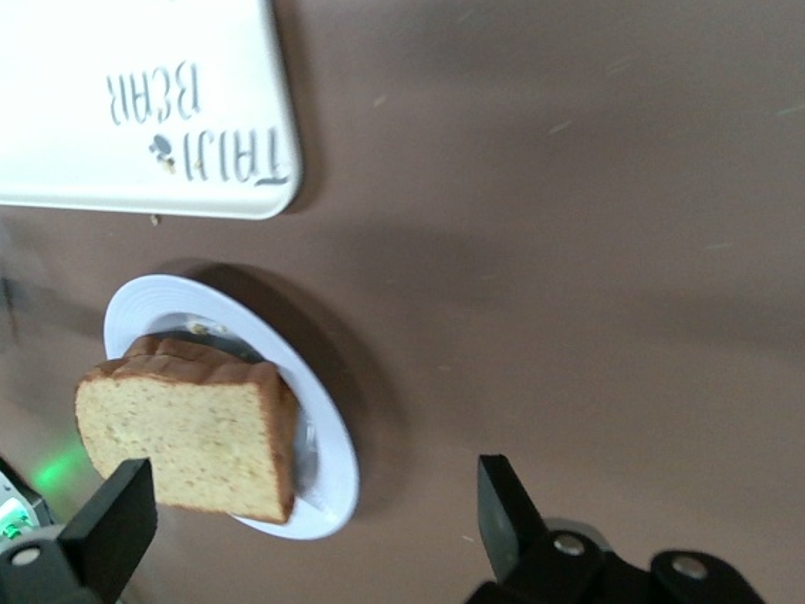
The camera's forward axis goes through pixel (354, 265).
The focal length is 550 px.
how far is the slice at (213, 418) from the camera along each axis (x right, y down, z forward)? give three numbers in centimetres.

(-8.5, 9.3, 33.3)

